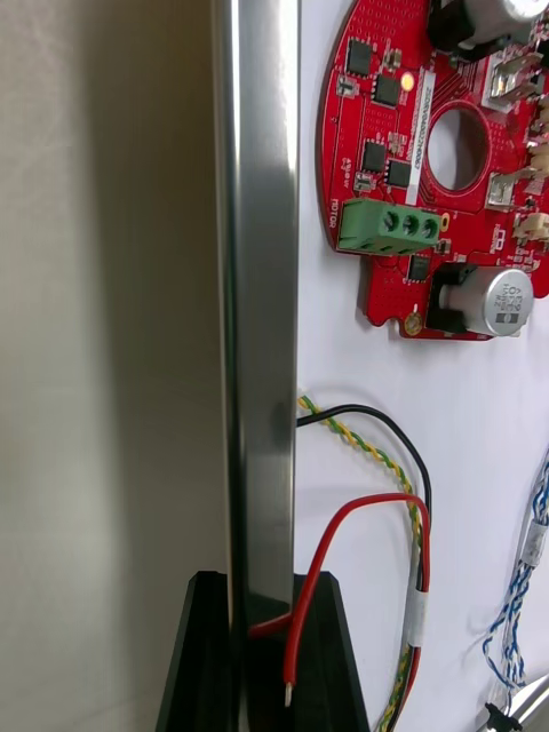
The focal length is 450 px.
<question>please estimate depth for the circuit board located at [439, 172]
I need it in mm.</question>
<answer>Depth: 142 millimeters.</answer>
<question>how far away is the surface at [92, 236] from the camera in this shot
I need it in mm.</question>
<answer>Its depth is about 95 millimeters.</answer>
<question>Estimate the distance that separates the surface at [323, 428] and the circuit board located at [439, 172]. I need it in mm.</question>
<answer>Estimated: 90 millimeters.</answer>
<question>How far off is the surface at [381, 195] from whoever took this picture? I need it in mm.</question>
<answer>Estimated at 129 millimeters.</answer>
